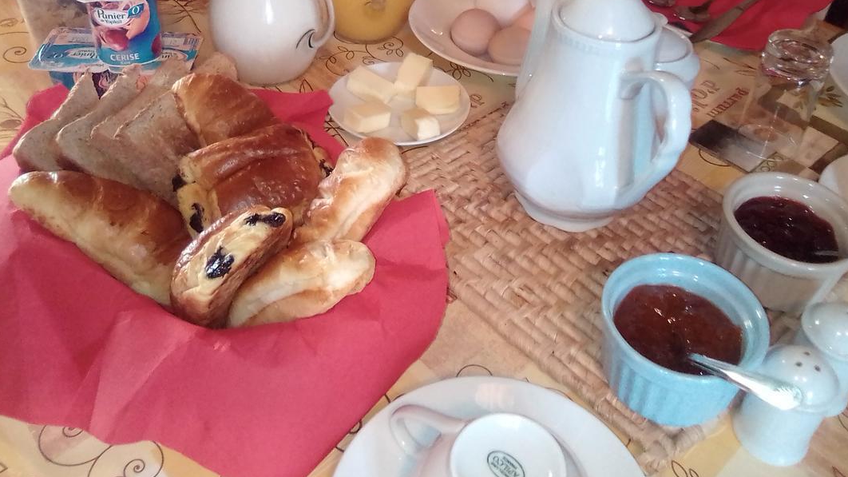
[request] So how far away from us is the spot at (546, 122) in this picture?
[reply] 27.0 inches
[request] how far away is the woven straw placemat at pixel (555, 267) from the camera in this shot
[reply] 27.9 inches
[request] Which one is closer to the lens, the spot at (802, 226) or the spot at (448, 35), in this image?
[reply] the spot at (802, 226)
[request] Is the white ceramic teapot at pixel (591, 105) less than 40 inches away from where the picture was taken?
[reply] yep
